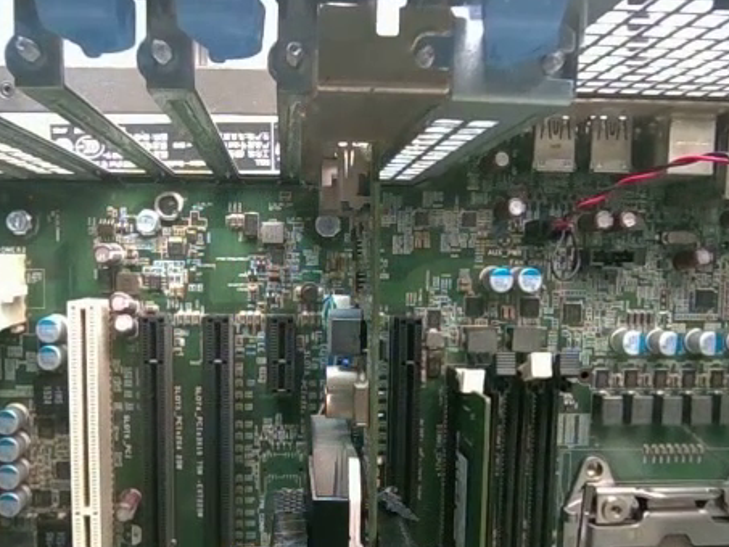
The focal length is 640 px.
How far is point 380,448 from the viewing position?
21.1 cm

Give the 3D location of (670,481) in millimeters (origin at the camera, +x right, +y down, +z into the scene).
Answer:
(106, 73, 225)

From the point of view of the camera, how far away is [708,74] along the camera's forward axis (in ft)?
0.54

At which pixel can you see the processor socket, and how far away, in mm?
[671,525], 220 mm

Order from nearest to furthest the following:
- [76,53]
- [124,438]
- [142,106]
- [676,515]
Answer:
[76,53] < [142,106] < [124,438] < [676,515]

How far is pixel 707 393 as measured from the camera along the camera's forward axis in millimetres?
225

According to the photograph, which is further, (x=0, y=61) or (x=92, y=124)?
(x=92, y=124)

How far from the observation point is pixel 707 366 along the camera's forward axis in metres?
0.23

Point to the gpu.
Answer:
(329, 485)

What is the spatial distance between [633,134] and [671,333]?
0.07 metres

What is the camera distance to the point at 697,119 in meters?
0.19

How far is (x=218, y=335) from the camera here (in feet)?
0.67

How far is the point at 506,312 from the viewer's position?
217 mm

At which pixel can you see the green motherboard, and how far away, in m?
[214,243], 0.205 m

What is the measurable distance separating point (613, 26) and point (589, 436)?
14.1 cm

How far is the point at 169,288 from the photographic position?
203 mm

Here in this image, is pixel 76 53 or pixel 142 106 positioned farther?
pixel 142 106

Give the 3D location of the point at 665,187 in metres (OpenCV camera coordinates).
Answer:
(0.099, -0.028, 0.220)

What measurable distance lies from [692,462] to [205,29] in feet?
0.71

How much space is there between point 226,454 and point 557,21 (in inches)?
6.45
